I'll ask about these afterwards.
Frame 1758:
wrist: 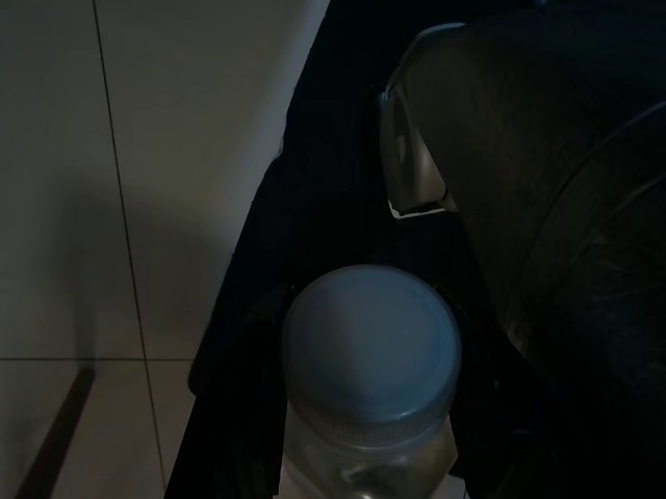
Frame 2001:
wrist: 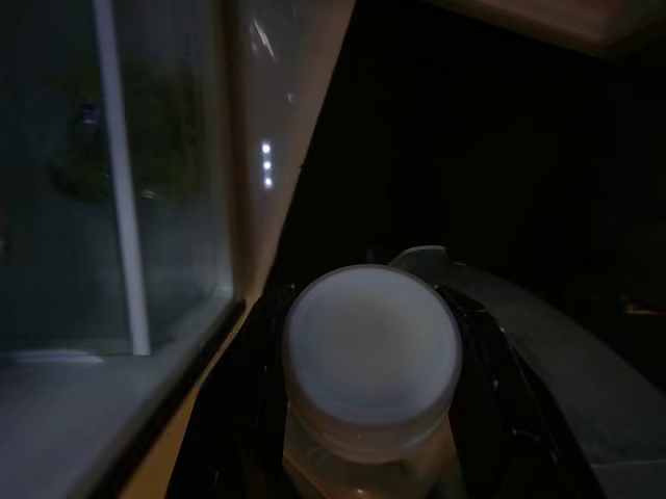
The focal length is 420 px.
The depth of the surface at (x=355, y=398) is 7cm.
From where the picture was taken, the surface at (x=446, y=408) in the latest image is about 8cm away.
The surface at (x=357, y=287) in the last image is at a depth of 9cm.
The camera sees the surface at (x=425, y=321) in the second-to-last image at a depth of 8cm.
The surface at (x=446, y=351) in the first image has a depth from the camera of 8cm.
